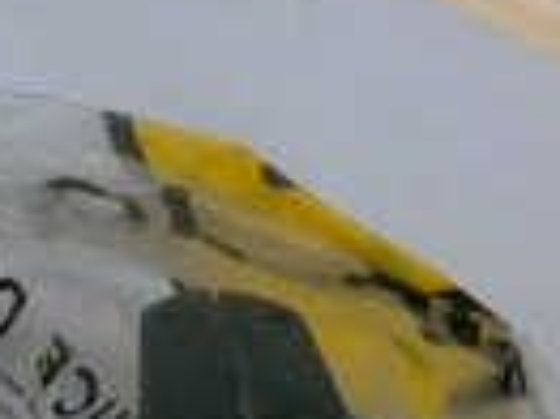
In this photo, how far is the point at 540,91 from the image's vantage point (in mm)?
344

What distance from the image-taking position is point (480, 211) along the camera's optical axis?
29.8 cm

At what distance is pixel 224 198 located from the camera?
202 mm

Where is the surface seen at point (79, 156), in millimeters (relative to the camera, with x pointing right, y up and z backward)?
(-46, 12, -209)

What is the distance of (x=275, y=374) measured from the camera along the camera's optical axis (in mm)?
92

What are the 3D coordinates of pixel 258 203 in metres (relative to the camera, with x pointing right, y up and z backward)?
(-0.005, 0.001, -0.202)

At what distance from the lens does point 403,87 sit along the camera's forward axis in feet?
1.12

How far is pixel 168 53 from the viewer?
1.153ft

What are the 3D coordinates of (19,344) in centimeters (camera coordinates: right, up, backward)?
(-6.7, -3.4, -23.1)

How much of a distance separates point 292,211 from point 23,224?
0.06 metres

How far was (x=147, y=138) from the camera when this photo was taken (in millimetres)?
213

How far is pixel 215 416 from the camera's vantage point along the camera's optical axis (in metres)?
0.08

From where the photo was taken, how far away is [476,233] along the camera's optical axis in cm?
29.1
